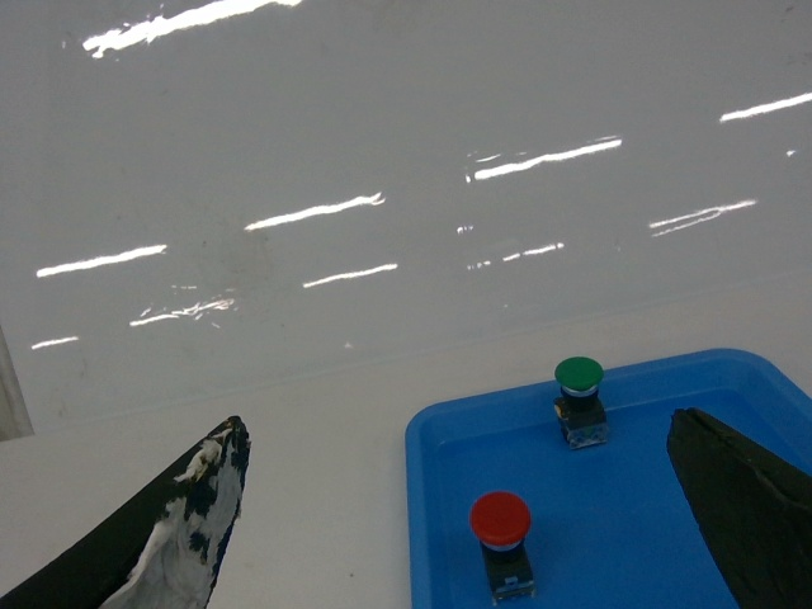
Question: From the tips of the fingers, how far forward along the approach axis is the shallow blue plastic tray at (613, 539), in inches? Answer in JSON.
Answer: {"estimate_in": 6.1}

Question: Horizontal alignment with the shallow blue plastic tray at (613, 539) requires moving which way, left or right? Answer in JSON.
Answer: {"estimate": "right"}

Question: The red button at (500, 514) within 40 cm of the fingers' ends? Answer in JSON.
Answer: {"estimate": true}

